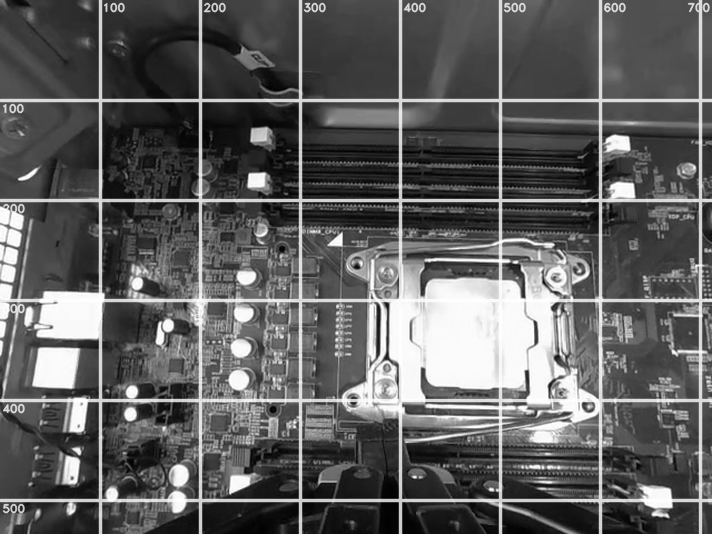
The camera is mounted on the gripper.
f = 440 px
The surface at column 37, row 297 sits 6 inches from the camera.
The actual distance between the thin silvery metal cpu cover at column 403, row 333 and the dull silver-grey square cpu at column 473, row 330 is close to 1 inch.
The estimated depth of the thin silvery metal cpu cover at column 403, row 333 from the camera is 7 inches.
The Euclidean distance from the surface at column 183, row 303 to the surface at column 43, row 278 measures 2 inches.
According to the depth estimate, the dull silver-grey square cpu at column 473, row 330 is 7 inches from the camera.
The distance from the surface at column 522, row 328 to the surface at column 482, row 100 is 4 inches.
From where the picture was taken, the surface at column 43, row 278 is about 6 inches away.
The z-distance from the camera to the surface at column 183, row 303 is 7 inches.
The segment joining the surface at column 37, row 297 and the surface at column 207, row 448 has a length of 3 inches.
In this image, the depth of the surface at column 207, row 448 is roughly 7 inches.
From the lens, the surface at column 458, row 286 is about 7 inches away.
